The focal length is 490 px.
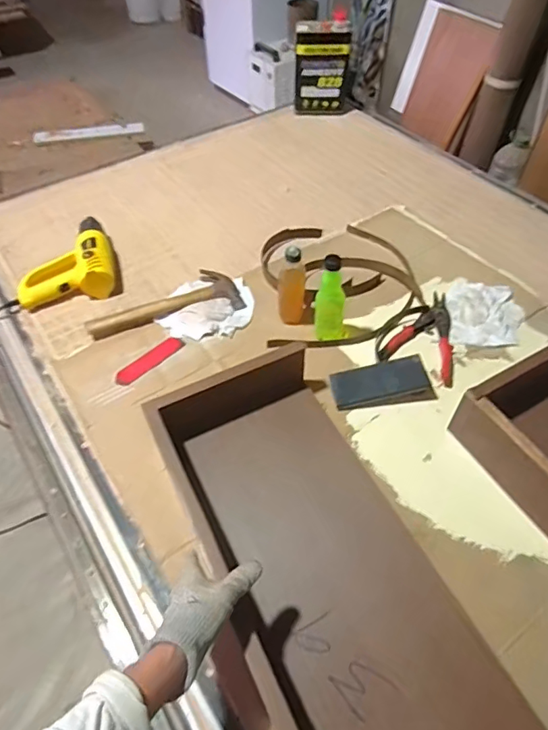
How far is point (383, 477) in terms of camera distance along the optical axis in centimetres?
82.6

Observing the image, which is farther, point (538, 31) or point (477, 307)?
point (538, 31)

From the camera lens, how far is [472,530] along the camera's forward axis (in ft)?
2.498

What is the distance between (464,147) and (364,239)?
1397 millimetres

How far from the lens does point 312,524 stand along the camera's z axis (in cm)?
74.7

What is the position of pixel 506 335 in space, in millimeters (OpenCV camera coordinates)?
(464, -59, 992)

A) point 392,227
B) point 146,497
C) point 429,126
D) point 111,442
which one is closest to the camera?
point 146,497

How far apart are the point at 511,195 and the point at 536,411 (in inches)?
28.20

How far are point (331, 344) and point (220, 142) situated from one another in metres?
0.872

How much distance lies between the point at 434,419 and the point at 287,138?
104.5 cm

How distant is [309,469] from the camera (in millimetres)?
802

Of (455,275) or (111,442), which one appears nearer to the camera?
(111,442)

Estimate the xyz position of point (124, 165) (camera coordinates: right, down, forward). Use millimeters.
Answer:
(-416, -555, 1369)

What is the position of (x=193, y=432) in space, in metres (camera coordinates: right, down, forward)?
(-0.138, 0.115, 0.848)

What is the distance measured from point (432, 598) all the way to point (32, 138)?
8.895 feet

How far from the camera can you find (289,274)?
0.969 meters

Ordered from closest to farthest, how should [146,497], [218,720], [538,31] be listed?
[218,720], [146,497], [538,31]

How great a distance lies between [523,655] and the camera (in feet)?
2.174

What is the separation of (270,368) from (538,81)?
6.653 feet

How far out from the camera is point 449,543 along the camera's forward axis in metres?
0.753

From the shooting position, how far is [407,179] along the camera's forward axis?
4.423 ft

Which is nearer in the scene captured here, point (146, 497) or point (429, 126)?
point (146, 497)

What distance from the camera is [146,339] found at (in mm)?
1003
